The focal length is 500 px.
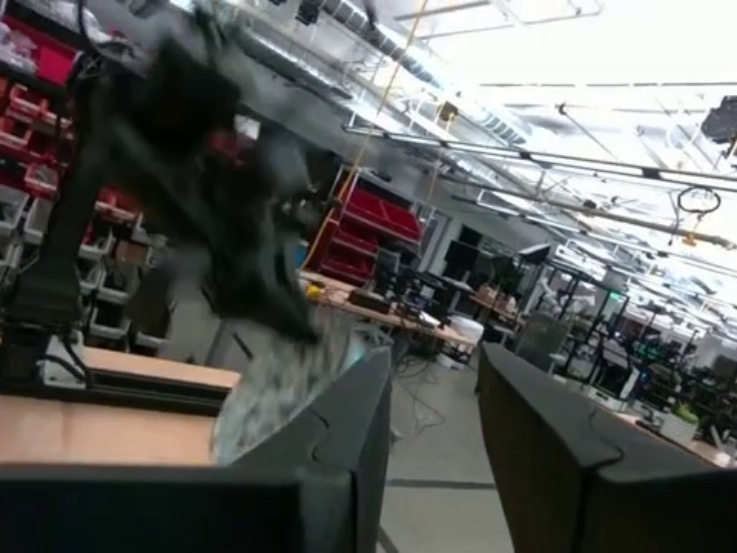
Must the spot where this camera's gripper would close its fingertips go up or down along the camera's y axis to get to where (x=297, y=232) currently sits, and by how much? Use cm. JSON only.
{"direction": "up", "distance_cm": 5.4}

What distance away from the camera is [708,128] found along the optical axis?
12.175 feet

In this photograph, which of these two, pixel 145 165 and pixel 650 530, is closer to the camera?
pixel 650 530

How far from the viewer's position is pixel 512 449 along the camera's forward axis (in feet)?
0.268

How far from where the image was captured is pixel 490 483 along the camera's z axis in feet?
10.068

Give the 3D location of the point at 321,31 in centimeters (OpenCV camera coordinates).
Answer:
(-46.9, -247.4, 498.7)

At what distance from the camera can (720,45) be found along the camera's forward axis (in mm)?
3239

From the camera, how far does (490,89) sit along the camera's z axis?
511.3cm

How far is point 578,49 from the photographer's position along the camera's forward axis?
13.065 ft

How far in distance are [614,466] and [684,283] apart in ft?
18.654

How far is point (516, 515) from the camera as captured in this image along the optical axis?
0.080m

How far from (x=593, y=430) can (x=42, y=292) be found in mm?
700

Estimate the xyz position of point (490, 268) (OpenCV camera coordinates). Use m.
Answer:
(1.370, -0.093, 5.481)

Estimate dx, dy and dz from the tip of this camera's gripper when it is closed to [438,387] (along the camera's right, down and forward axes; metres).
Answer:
(0.658, 1.044, 4.574)

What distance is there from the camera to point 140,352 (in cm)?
240.3

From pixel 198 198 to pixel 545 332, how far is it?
16.343 ft

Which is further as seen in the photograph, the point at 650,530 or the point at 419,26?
the point at 419,26

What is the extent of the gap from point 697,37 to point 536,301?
287.9 cm

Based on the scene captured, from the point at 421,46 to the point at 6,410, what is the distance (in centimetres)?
498.4

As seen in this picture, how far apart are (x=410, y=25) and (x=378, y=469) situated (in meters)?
5.206

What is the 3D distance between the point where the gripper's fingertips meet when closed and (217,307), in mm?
271

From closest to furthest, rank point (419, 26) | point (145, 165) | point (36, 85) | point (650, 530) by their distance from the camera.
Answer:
point (650, 530)
point (145, 165)
point (36, 85)
point (419, 26)

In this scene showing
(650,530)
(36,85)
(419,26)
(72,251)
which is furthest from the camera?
(419,26)

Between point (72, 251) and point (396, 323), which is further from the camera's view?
point (396, 323)

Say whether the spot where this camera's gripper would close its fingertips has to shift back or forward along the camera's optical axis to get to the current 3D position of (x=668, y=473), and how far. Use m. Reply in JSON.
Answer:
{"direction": "back", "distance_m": 0.059}

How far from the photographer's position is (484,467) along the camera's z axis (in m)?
3.275

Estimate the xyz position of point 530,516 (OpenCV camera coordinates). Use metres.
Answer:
(0.025, 0.037, 0.075)
